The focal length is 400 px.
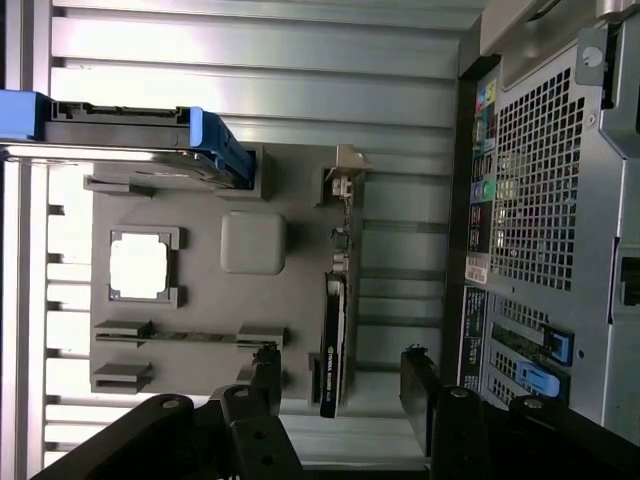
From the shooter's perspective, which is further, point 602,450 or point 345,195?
point 345,195

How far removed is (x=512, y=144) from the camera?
0.25 metres

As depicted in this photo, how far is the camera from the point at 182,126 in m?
0.17

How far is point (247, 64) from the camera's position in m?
0.32

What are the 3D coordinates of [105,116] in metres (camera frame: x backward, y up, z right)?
(-0.167, 0.055, -0.092)

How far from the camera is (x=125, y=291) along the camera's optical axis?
30.5 centimetres

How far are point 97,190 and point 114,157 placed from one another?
132 mm

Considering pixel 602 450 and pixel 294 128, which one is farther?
pixel 294 128

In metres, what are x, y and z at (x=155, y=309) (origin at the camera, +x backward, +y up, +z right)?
(-0.309, -0.051, -0.129)

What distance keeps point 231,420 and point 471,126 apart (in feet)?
0.95

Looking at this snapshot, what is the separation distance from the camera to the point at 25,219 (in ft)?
1.06

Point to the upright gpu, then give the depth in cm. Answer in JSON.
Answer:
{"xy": [332, 345], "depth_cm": 24.8}

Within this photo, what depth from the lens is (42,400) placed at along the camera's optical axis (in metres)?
0.33

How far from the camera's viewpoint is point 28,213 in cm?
32.4

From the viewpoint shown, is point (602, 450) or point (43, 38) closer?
point (602, 450)

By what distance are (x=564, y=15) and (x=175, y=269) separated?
12.33 inches

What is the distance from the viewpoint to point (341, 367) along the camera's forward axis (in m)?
0.25

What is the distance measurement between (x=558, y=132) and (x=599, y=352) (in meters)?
0.11
